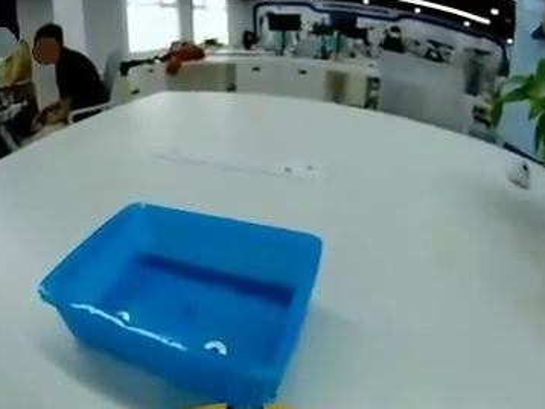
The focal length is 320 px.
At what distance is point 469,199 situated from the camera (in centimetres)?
43.0

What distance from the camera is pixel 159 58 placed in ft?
10.61

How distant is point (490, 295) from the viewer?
0.830 ft

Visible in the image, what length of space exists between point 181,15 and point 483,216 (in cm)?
635.2

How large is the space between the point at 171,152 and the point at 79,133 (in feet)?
1.15

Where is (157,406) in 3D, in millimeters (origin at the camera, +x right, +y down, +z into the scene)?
(-67, 120, 155)

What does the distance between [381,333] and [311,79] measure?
2524 mm

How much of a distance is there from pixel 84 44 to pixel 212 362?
13.837 feet

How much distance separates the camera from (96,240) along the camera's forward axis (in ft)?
0.73

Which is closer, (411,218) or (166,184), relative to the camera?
(411,218)

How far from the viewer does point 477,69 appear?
97.43 inches

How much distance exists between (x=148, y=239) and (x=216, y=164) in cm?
22.9

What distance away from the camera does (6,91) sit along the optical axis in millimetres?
1292

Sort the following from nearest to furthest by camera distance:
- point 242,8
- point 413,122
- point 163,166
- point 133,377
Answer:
point 133,377
point 163,166
point 413,122
point 242,8

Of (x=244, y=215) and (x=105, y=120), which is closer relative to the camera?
(x=244, y=215)

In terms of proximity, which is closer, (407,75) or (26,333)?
(26,333)

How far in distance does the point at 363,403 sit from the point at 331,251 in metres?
0.16

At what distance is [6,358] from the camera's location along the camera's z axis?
0.16 metres

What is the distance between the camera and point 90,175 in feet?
1.46

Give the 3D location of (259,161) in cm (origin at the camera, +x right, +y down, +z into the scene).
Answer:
(-1.9, -6.5, 48.7)

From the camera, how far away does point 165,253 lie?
0.26 metres

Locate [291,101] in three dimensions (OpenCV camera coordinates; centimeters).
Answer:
(6.0, -31.0, 92.8)

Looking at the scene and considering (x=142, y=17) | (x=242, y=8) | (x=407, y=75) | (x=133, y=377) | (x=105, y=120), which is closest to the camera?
(x=133, y=377)
